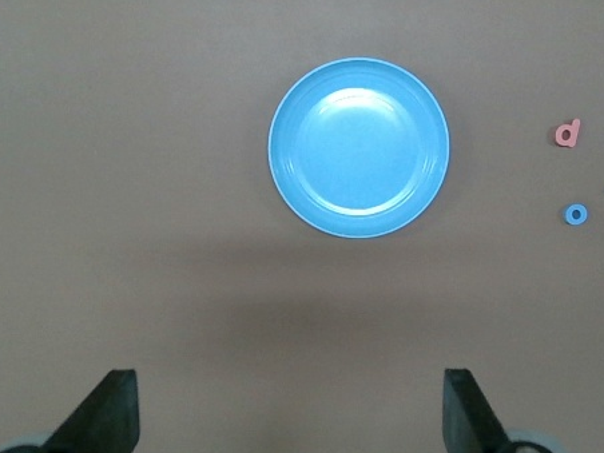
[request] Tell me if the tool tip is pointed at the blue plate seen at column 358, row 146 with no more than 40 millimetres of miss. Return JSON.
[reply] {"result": false}
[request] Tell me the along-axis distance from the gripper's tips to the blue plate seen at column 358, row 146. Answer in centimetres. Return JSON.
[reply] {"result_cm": 42.7}
